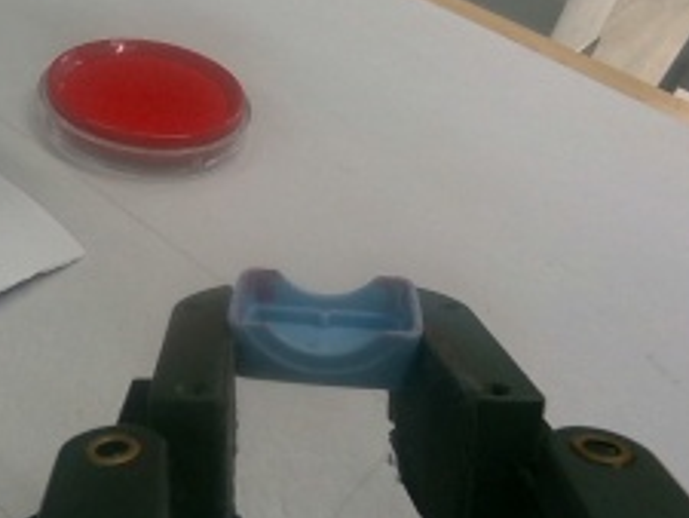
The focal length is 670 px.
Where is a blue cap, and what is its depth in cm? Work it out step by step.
Pixel: (323, 326)
Edge pixels: (230, 325), (419, 334)
Span in pixels = √((419 − 230)² + (334 − 325)²) = 189 px
Actual span ≈ 2.2 cm
Distance from the camera = focal length × actual span ÷ span in pixels = 670 × 2.2 ÷ 189 = 7.8 cm
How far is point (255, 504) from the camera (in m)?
0.156
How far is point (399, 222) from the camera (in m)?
0.247
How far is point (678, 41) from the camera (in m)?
2.447
